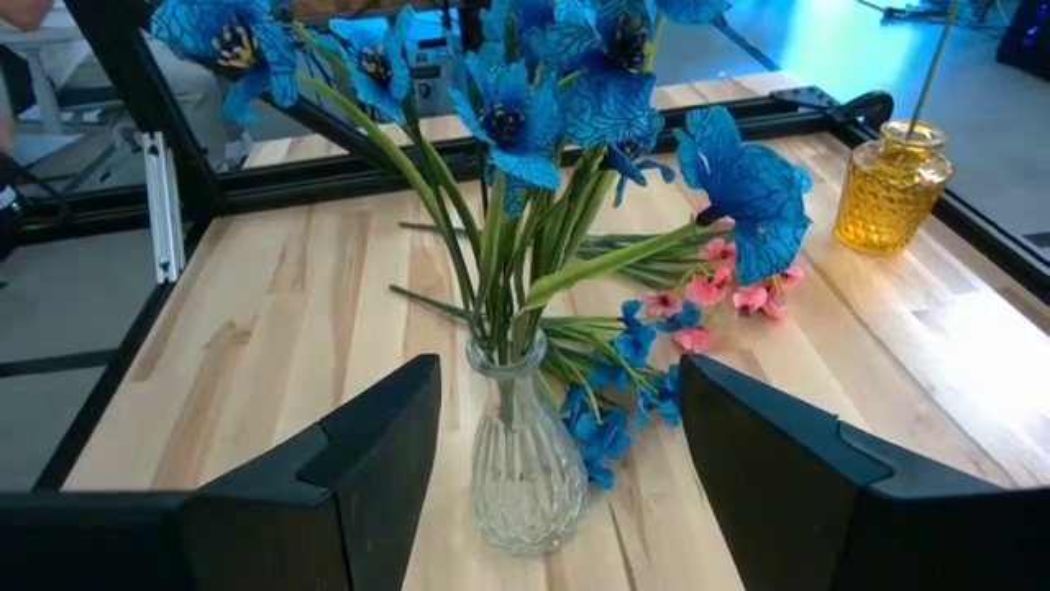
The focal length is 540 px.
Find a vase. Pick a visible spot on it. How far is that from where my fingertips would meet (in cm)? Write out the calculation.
Where the fingertips would meet: pixel (573, 382), depth ≈ 10.9 cm
Vase: pixel (898, 173), depth ≈ 42.1 cm
Forward = object depth - fingertip depth = 42.1 - 10.9 = 31.2 cm
Right of the fingertips ≈ 29.1 cm
Down from the fingertips ≈ -11.3 cm
Total distance = sqrt(forward^2 + right^2 + down^2) = sqrt(31.2^2 + 29.1^2 + (-11.3)^2) = 44.1 cm
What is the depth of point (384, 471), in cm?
7.2
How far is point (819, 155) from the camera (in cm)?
59.1
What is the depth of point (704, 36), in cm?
319.2
